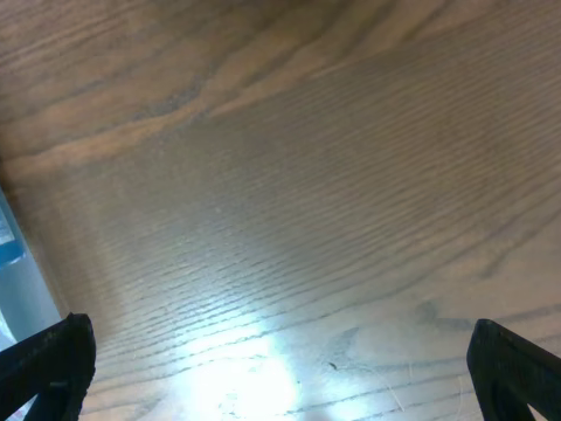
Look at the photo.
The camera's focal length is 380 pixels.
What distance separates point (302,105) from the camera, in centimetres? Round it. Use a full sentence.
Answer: Relative to the camera, point (302,105) sits at a depth of 26 centimetres.
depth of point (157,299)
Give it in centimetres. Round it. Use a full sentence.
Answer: The estimated depth of point (157,299) from the camera is 28 centimetres.
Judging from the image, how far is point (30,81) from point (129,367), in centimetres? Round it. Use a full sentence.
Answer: The real-world distance between point (30,81) and point (129,367) is approximately 22 centimetres.
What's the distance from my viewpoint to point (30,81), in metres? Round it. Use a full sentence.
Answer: From the lens, point (30,81) is about 0.26 metres away.
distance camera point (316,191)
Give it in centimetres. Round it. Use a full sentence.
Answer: Point (316,191) is at a depth of 27 centimetres.
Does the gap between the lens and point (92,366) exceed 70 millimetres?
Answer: Yes
